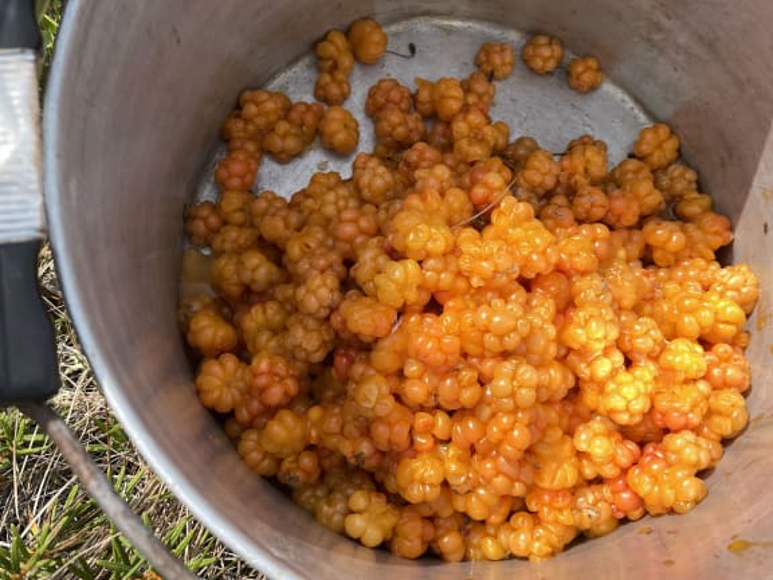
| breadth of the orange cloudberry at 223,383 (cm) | 1.8 |
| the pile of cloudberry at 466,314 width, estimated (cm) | 16.1 |
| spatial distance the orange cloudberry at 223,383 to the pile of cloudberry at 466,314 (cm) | 7.7 |
